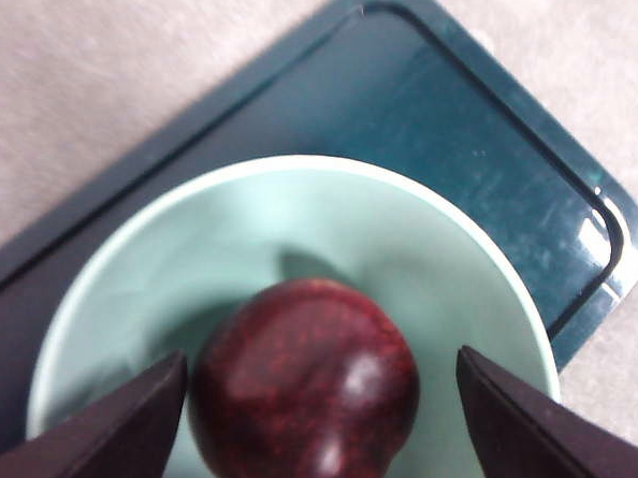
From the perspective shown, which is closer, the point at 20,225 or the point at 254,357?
the point at 254,357

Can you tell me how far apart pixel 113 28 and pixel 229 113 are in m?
0.06

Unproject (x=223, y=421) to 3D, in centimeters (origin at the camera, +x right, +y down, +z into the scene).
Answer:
(-2.1, 4.1, 10.8)

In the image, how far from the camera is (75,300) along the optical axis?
111 mm

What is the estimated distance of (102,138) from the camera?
7.11 inches

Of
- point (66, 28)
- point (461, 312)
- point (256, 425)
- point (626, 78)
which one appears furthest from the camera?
point (626, 78)

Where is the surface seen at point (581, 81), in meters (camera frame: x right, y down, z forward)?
(0.114, -0.069, 0.212)

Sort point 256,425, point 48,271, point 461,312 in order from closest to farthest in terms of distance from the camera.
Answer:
1. point 256,425
2. point 461,312
3. point 48,271

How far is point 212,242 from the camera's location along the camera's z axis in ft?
0.48

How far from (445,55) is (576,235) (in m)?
0.09

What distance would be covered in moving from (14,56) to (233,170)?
121 millimetres

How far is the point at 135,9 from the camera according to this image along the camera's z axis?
0.19 meters

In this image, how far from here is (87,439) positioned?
8.2 centimetres

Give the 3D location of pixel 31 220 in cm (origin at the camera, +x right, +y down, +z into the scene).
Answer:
(-9.9, -0.6, 17.1)

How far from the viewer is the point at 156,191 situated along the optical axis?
17.8 cm

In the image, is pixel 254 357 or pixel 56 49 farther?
pixel 56 49

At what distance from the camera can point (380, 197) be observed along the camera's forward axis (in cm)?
13.7

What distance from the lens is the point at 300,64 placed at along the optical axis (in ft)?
0.64

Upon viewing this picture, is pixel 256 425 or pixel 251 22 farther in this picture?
pixel 251 22

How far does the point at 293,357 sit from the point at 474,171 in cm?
12.0

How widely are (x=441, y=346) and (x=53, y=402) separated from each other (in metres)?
0.11

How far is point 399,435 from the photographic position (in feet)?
0.38

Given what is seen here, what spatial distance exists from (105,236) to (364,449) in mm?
116
